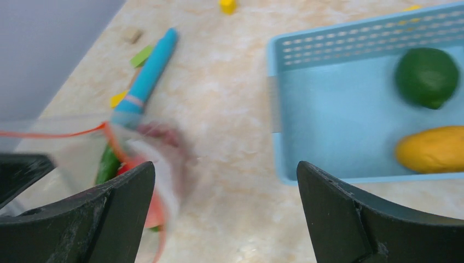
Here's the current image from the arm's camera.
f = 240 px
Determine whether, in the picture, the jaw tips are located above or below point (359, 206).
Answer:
above
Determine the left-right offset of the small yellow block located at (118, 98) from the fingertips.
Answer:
22 centimetres left
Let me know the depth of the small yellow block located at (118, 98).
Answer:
47 centimetres
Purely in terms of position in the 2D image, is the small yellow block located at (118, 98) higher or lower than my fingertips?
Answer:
higher
